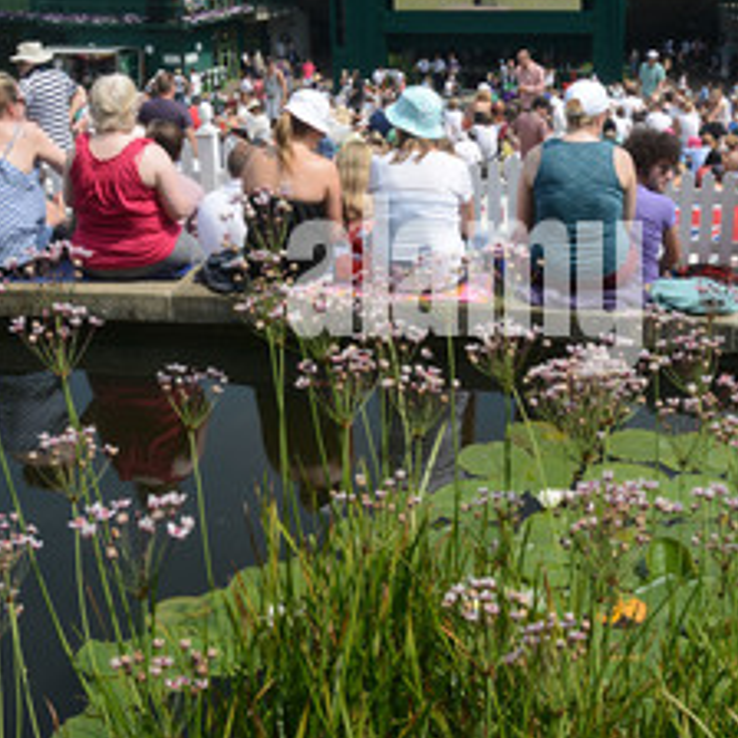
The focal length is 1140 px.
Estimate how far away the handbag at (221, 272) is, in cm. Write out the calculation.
Edge pixels: (195, 277), (248, 277)
Real size ≈ 22.0 cm
Size in the image = 248 - 195 = 53 px
Distance from the camera = focal length * real size / size in the image = 1140 * 22.0 / 53 = 473.2 cm
